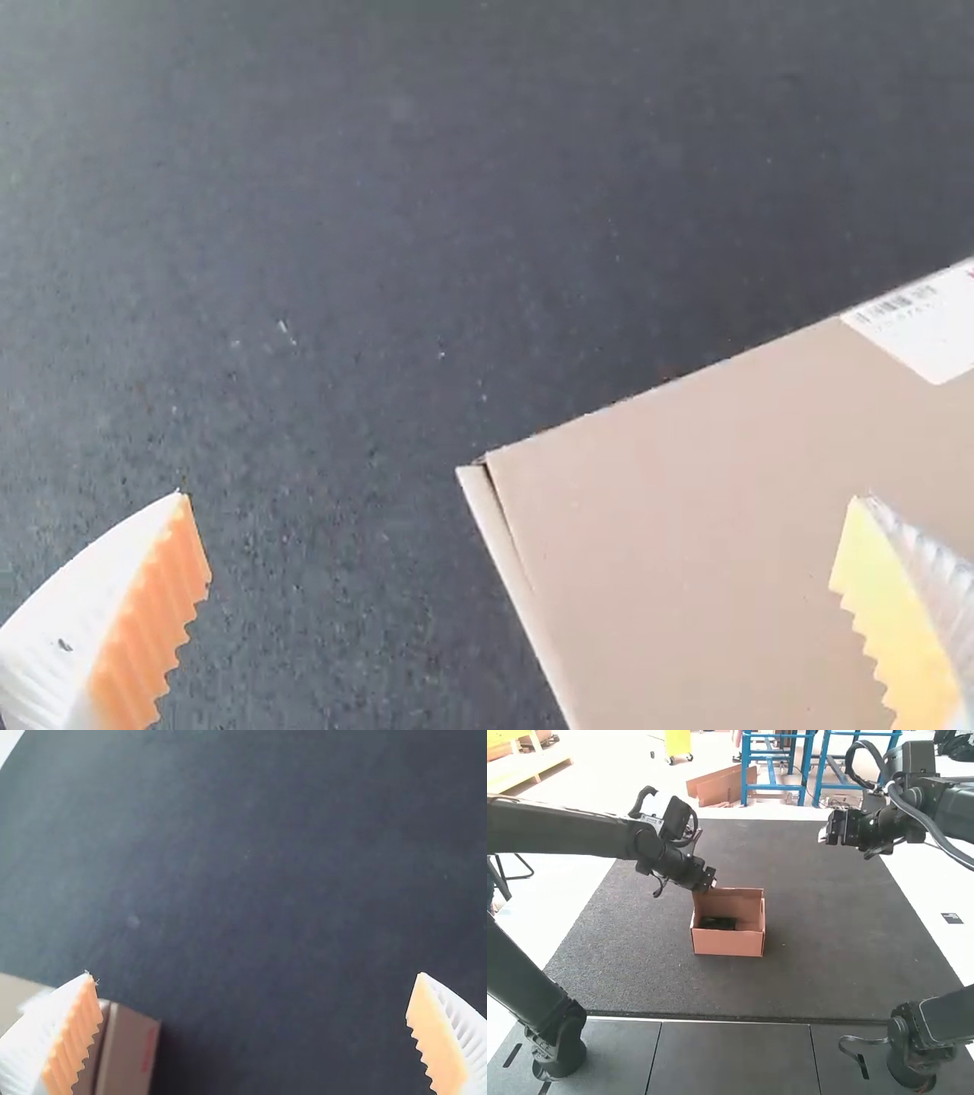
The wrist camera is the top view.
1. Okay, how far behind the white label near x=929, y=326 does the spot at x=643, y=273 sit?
109 mm behind.
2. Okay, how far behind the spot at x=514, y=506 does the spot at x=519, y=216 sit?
124 mm behind.
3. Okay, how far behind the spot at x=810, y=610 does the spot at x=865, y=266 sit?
122 mm behind.
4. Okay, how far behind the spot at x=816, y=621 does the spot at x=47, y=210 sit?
164 mm behind.
